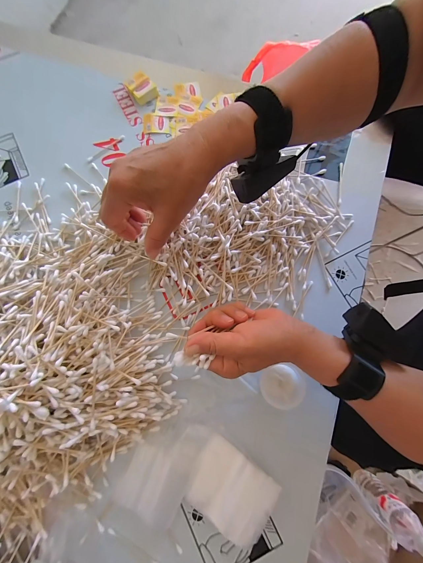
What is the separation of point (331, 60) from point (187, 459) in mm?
419

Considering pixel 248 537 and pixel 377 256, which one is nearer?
pixel 248 537

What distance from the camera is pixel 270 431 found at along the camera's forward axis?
280mm

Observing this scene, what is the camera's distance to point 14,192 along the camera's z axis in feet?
1.184

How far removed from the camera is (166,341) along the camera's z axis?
0.309 metres

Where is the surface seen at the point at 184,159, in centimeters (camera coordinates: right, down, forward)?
(-2.3, -10.2, 19.1)

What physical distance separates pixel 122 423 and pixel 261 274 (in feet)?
0.838

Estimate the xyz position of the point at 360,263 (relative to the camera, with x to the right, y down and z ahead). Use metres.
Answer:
(0.219, -0.027, 0.336)

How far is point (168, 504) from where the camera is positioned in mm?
268

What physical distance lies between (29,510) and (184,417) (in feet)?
0.662

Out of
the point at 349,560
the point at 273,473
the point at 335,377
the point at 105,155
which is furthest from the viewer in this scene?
the point at 349,560

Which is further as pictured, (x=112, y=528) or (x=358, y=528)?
(x=358, y=528)

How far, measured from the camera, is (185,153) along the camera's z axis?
19.1 cm

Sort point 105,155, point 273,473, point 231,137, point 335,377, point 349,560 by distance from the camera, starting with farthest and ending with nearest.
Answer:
point 349,560
point 105,155
point 273,473
point 335,377
point 231,137

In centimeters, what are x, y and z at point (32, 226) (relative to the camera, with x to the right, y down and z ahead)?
(-27.4, -8.4, 35.0)

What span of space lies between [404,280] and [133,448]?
92.0 centimetres

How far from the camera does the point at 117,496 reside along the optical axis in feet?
0.884

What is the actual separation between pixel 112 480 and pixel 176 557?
0.112 meters

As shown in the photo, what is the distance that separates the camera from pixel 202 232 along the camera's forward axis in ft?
1.087

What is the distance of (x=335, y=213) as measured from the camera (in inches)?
13.71

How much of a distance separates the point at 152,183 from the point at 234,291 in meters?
0.183

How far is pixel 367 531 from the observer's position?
0.615 meters
